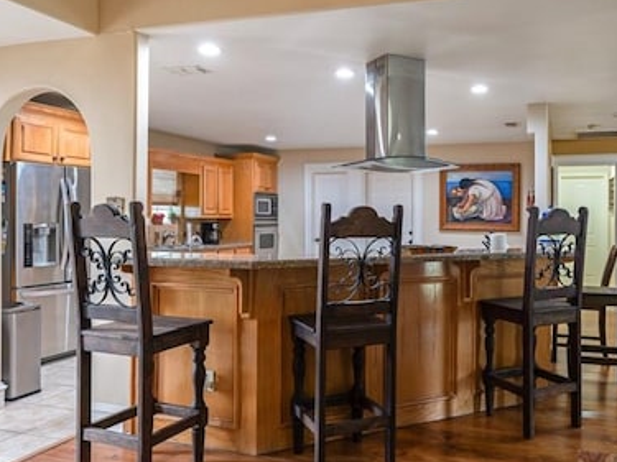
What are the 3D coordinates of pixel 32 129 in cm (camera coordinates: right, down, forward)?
(-207, -78, 466)

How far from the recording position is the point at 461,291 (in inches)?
132

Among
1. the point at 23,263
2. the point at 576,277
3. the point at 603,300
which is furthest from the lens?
the point at 23,263

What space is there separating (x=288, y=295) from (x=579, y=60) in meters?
2.39

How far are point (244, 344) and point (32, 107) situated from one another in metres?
2.86

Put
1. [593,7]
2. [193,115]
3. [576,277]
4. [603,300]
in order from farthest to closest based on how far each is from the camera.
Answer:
[193,115] → [603,300] → [576,277] → [593,7]

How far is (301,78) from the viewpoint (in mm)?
4237

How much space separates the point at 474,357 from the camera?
136 inches

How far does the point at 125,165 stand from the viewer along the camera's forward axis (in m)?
3.31

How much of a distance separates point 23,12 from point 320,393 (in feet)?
8.00

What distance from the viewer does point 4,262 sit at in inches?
178

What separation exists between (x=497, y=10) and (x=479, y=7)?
105mm

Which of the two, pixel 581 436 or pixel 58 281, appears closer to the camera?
pixel 581 436

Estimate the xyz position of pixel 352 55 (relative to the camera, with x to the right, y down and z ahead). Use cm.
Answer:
(29, -114, 363)

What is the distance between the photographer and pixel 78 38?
3466 millimetres

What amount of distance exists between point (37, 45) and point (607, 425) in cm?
403

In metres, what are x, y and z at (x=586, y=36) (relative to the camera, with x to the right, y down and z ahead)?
(1.57, -1.10, 3.01)

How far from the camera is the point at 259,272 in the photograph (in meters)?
2.92

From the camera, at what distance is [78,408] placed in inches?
107

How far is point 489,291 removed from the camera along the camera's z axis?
349 centimetres

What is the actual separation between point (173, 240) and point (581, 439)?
5015mm

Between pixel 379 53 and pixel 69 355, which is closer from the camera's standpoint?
pixel 379 53

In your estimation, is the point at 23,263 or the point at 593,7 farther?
the point at 23,263
